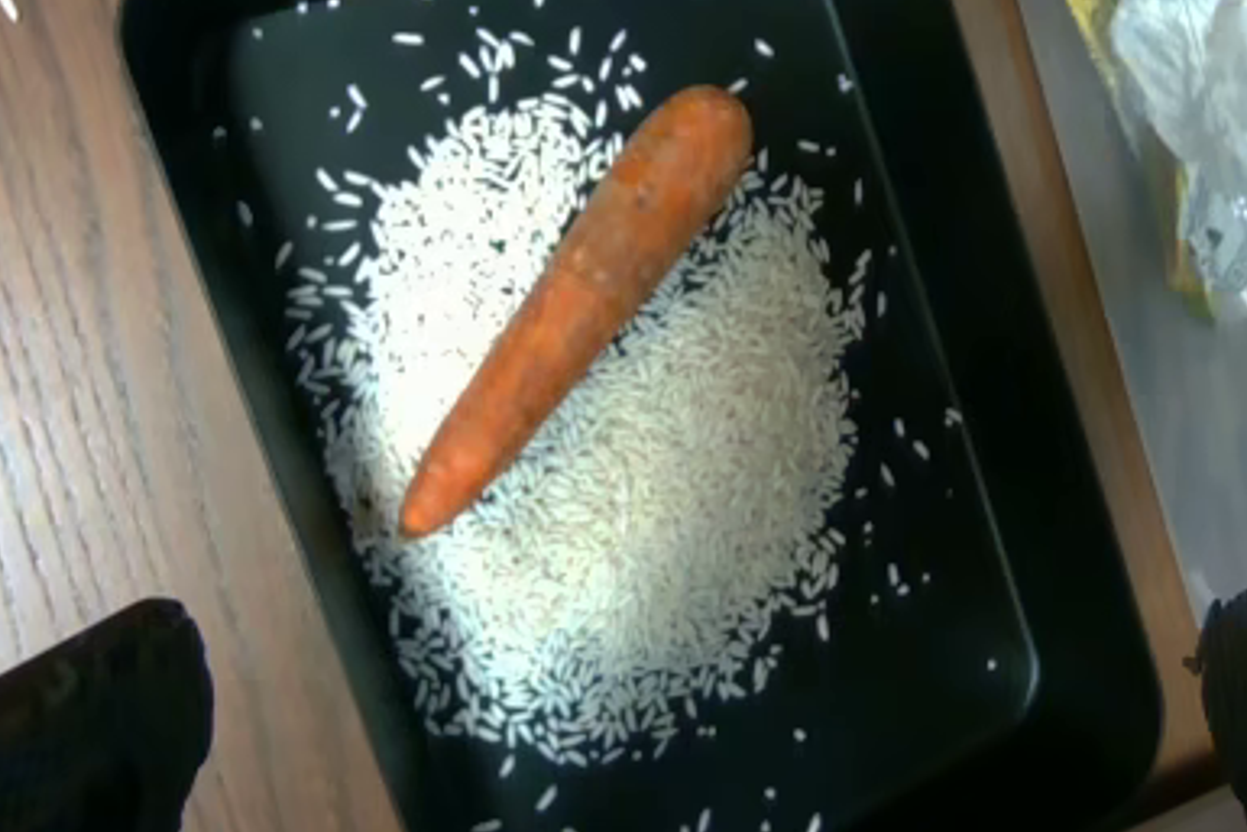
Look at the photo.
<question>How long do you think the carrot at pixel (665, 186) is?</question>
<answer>Around 129 mm long.</answer>
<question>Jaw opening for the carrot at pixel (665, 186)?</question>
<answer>Somewhere near 22 mm.</answer>
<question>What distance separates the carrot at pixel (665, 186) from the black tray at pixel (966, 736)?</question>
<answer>I get 183 mm.</answer>
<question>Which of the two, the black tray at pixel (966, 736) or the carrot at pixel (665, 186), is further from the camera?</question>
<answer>Looks like the black tray.</answer>
